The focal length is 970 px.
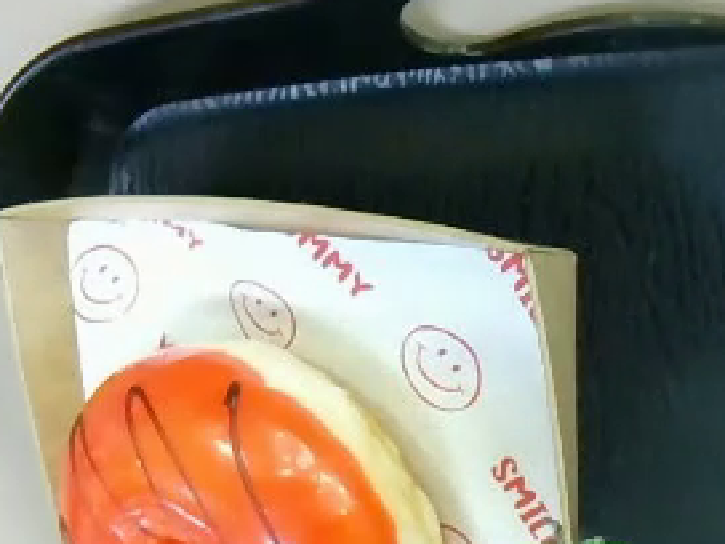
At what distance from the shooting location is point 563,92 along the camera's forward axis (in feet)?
0.644

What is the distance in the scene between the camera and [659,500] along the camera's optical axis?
220mm

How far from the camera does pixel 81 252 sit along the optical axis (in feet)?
0.660

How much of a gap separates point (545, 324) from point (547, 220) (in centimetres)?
5.6

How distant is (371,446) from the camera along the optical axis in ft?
0.564

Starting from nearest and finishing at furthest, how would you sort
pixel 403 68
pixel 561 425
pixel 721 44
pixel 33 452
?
pixel 561 425 → pixel 721 44 → pixel 403 68 → pixel 33 452

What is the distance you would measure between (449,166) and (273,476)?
0.256ft

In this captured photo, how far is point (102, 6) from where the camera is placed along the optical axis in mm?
224

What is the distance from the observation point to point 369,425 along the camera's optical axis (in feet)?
0.570

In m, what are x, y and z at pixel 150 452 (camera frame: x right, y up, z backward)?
(-0.042, -0.034, -0.185)

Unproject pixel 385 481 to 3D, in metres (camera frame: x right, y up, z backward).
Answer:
(0.004, -0.037, -0.171)

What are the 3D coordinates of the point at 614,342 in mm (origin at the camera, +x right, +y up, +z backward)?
(56, -16, -210)

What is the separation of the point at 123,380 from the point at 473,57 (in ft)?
0.317

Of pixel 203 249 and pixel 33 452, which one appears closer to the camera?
pixel 203 249

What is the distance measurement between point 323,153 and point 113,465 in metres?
0.081

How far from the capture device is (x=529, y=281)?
6.03 inches

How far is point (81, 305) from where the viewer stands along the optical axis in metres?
0.206

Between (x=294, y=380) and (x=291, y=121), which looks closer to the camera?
(x=294, y=380)

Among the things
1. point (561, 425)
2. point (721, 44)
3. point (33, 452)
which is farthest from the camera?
point (33, 452)

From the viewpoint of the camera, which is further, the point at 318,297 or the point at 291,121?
the point at 291,121

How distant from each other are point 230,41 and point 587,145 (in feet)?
0.254

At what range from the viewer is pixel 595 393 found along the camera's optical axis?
0.215m

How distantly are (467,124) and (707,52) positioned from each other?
5.3cm
